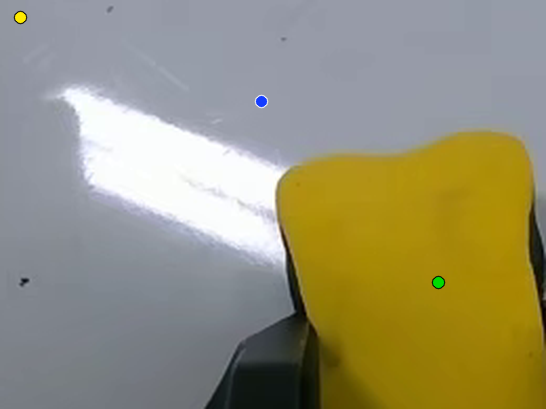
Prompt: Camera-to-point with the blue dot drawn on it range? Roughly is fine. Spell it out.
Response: Fourteen centimetres.

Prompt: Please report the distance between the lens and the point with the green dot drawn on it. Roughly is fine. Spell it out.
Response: Ten centimetres.

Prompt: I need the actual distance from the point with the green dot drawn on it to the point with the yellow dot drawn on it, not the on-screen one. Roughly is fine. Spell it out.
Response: Ten centimetres.

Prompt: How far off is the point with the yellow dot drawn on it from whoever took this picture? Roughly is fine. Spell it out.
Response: Sixteen centimetres.

